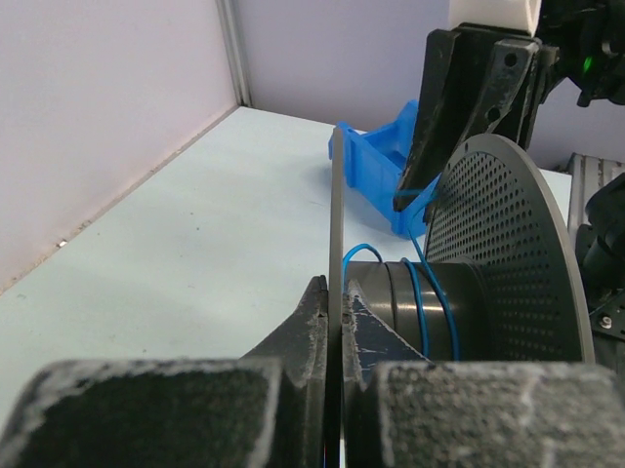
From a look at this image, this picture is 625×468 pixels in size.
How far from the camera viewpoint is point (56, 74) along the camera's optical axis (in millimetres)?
624

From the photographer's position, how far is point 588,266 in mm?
517

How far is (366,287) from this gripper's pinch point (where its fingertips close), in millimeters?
22

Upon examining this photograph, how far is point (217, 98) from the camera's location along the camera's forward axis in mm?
947

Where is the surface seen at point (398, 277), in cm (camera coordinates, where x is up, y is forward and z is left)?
(-1.8, 17.1, -3.6)

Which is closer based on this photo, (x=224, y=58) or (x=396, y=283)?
(x=396, y=283)

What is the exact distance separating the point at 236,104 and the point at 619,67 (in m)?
0.844

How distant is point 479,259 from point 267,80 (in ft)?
2.936

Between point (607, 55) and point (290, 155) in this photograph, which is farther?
point (290, 155)

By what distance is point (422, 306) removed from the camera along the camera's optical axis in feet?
0.525

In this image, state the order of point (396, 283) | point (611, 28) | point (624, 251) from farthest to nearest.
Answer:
point (624, 251)
point (611, 28)
point (396, 283)

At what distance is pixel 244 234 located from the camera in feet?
2.174

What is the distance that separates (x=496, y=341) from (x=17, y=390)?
553mm

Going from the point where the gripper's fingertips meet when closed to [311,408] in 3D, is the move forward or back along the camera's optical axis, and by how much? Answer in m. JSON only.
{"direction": "back", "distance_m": 0.100}

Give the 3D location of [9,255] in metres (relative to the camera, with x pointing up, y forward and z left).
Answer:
(-0.031, 0.629, 0.434)

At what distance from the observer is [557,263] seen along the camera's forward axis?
0.113 meters

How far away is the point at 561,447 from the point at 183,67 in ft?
3.002

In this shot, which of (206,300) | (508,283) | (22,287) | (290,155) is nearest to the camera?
(508,283)

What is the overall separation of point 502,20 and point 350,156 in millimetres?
433

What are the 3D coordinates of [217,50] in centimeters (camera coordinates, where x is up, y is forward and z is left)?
(39.3, 90.8, 20.2)

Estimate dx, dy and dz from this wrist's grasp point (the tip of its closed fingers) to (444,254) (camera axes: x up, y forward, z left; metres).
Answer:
(0.008, 0.066, -0.060)

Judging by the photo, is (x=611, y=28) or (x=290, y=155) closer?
(x=611, y=28)

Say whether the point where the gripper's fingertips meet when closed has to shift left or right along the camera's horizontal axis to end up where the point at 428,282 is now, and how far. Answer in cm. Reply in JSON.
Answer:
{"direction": "right", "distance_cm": 3.9}

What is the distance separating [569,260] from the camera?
0.110m

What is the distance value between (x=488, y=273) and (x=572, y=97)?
706 mm

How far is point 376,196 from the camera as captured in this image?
664 millimetres

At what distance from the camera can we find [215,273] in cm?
60.8
